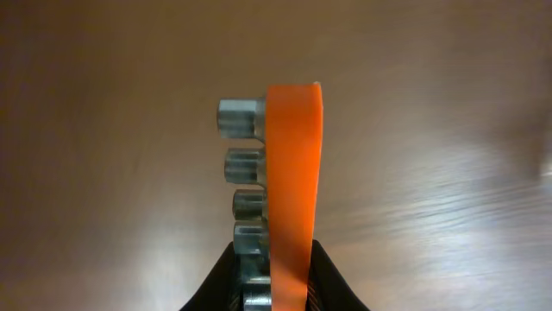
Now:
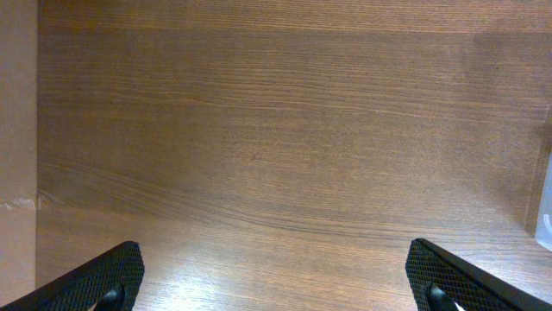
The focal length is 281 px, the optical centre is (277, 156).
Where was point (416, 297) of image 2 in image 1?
on the gripper
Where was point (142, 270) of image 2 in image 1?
on the gripper
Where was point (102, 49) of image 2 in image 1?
out of view
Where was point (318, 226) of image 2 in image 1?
hidden
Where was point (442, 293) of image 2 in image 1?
on the gripper
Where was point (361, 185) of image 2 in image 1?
hidden
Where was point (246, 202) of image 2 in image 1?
[148, 227]
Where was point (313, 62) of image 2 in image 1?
out of view
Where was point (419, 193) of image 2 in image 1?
[391, 161]
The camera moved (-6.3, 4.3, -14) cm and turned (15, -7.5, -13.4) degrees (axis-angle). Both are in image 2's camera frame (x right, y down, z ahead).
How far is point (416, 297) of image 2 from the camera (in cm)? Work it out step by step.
Same point in image 1: it moves with the camera, so can't triangulate
Estimated depth ≈ 9.1 cm
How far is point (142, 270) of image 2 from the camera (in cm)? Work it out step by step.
Same point in image 1: it moves with the camera, so can't triangulate
Estimated depth ≈ 9.5 cm
